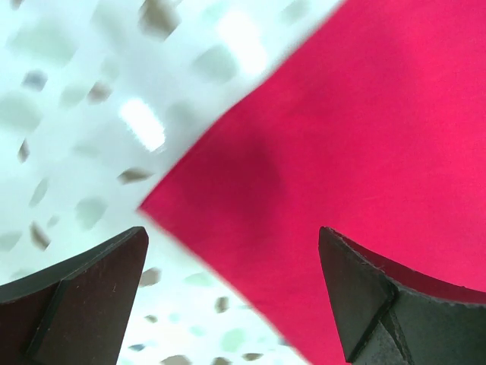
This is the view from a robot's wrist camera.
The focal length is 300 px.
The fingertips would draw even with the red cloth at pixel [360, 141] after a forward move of 6.2 cm.
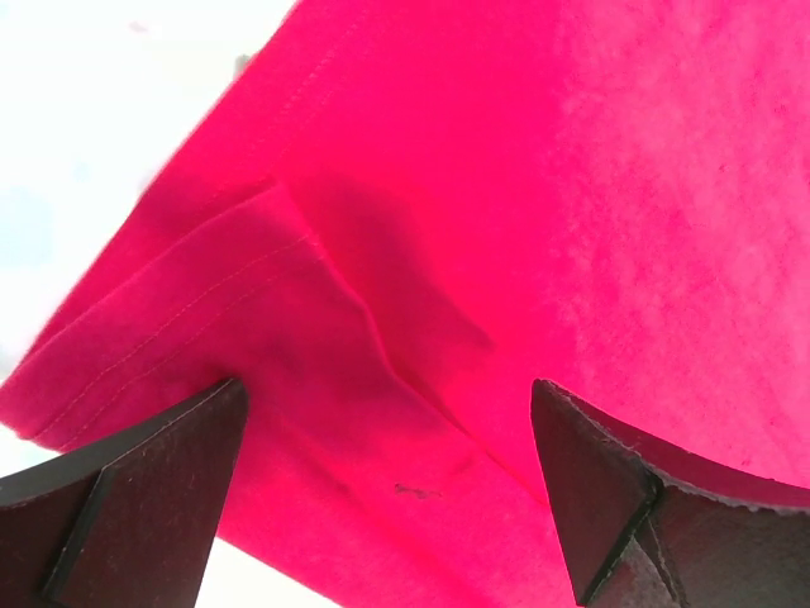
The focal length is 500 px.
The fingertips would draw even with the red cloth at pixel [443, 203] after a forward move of 3.8 cm.
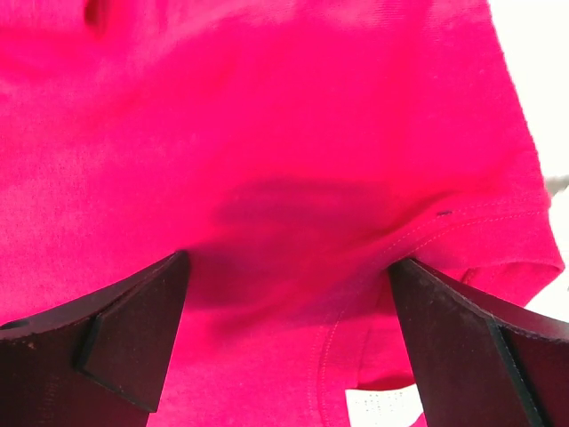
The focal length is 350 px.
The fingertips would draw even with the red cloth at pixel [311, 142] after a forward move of 2.3 cm.
